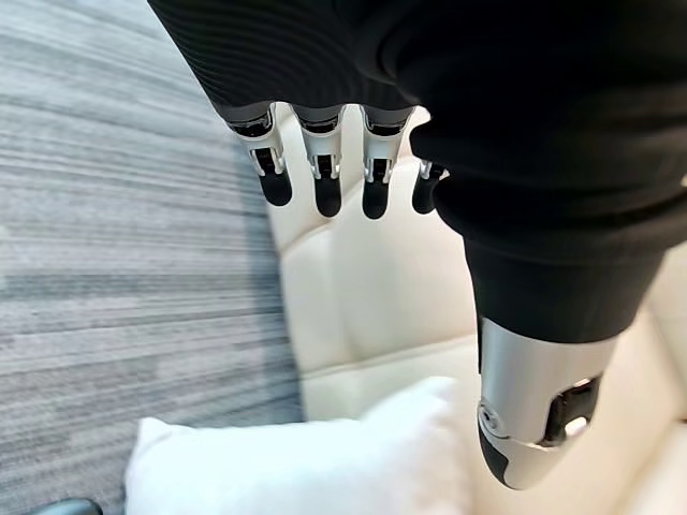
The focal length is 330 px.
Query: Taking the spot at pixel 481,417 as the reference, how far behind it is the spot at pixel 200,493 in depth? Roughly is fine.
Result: about 0.22 metres
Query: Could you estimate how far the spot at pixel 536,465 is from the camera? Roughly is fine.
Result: about 0.08 metres
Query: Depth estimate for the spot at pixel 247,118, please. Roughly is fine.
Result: about 0.11 metres
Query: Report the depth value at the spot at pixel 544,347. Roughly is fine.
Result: about 0.06 metres
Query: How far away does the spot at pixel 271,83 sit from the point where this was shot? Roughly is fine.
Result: about 0.09 metres
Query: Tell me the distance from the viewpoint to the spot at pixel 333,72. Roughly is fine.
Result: about 0.08 metres
